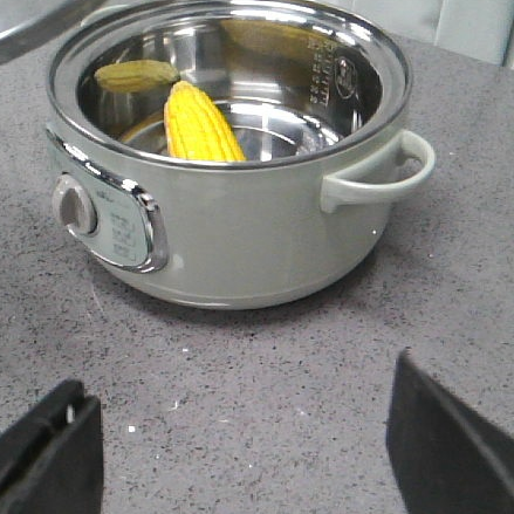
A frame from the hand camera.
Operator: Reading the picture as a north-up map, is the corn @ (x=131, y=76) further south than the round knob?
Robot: No.
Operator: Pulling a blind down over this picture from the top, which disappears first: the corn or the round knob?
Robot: The corn.
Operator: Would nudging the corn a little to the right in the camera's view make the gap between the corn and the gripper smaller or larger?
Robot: Smaller.
